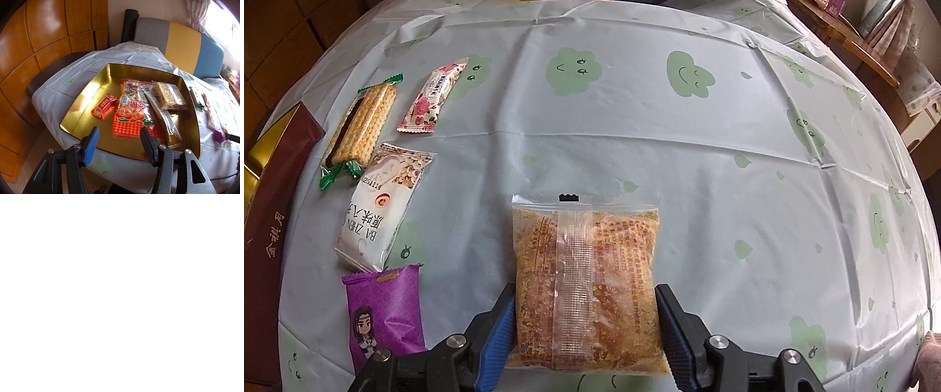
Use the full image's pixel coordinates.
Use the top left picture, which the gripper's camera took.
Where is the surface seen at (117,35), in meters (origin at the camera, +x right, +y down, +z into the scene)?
(-0.020, -1.052, 1.110)

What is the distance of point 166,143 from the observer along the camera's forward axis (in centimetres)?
16.5

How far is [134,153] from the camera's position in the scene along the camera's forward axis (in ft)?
0.53

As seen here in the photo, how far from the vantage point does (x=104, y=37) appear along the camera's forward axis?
1087mm

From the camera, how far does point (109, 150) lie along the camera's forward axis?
0.557 feet

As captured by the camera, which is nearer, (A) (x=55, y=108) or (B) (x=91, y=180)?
(A) (x=55, y=108)

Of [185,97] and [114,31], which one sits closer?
[185,97]

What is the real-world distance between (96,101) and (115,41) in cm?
135.4

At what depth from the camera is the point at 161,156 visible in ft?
0.21

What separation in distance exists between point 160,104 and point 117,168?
180mm

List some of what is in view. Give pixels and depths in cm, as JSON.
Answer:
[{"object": "tin", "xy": [193, 107], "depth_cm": 16.9}]

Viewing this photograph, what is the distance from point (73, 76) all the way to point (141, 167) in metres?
0.42

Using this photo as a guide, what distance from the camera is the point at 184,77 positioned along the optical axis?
0.35 meters

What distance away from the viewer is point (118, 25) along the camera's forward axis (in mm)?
992

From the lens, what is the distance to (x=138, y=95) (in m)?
0.24

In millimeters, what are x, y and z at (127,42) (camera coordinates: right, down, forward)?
(83, -642, 802)

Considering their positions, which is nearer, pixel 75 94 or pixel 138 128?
pixel 138 128

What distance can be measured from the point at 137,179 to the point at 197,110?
27.4 cm
